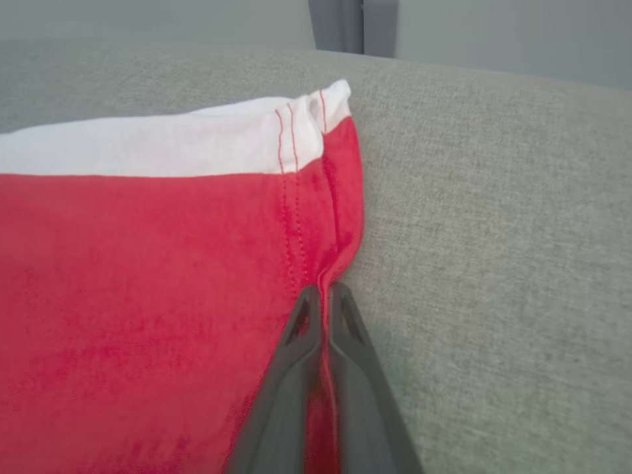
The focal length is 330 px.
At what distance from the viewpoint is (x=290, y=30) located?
487 mm

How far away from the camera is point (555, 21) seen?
35.9cm

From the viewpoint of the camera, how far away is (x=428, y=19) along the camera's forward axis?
1.336ft

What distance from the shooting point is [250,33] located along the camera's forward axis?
511 mm

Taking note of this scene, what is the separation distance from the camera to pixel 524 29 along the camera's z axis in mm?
378

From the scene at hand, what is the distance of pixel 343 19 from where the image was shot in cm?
44.6

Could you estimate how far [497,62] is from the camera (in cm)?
42.2

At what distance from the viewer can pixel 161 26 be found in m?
0.55

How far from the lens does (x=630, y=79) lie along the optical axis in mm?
376
